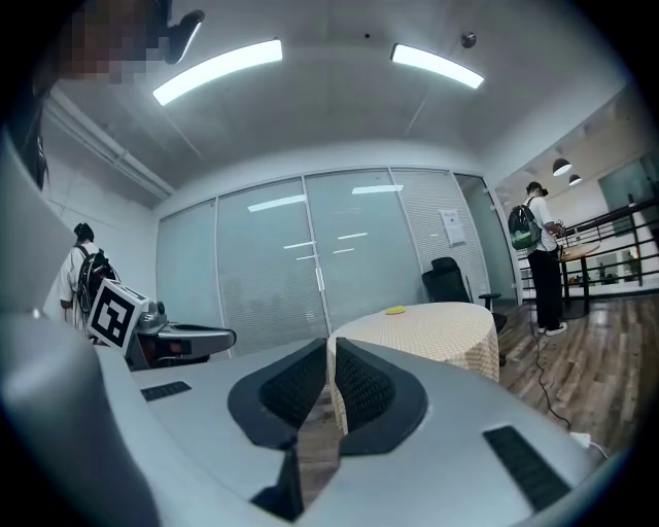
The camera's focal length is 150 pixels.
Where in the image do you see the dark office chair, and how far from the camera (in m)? (x=451, y=280), 1.4 metres
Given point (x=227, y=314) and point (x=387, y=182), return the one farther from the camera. point (x=387, y=182)
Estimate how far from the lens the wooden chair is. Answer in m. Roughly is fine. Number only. not in this picture
